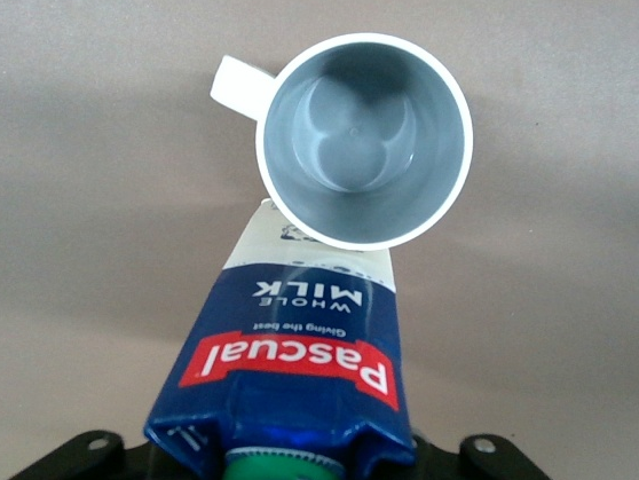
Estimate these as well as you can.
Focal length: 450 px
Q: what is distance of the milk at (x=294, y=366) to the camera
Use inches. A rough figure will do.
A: 4
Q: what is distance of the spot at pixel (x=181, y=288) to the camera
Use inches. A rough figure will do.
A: 11
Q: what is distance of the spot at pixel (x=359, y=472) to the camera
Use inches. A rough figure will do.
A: 4
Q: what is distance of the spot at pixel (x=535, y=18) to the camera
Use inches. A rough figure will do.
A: 9
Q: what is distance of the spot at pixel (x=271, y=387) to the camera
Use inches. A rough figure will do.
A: 4
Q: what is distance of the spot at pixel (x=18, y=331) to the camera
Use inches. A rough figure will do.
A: 12
